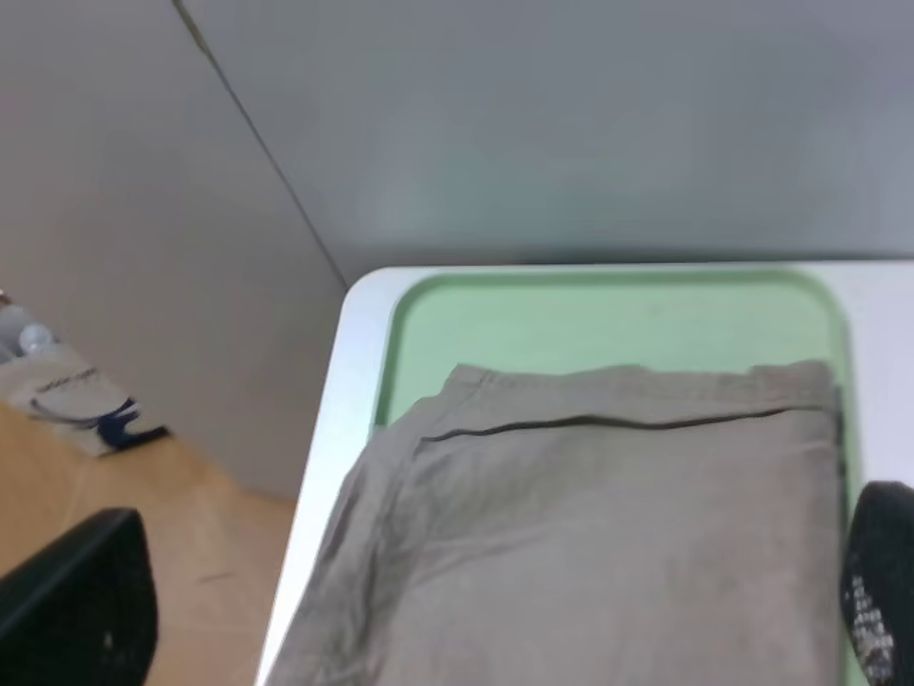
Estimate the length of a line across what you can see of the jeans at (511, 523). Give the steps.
Real size ≈ 25.3 cm
Edges: (327, 523), (840, 523)
Size in pixels = 840 − 327 = 513 px
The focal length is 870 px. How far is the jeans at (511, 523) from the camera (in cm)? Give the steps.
Depth = focal length × real size ÷ size in pixels = 870 × 25.3 ÷ 513 = 42.9 cm
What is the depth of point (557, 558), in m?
0.443
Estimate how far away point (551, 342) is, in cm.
51.7
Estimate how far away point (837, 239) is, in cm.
50.2
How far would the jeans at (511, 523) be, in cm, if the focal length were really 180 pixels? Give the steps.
Depth = focal length × real size ÷ size in pixels = 180 × 25.3 ÷ 513 = 8.9 cm
